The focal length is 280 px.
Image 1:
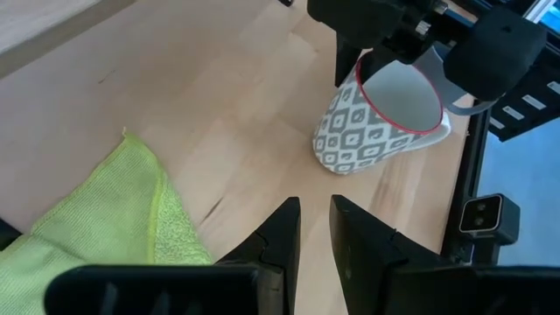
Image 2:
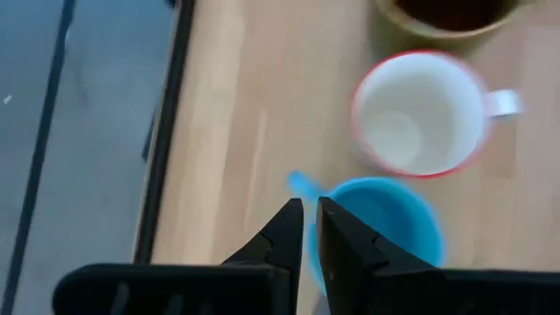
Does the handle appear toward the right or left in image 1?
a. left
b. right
b.
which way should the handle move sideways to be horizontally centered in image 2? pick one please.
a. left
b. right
a.
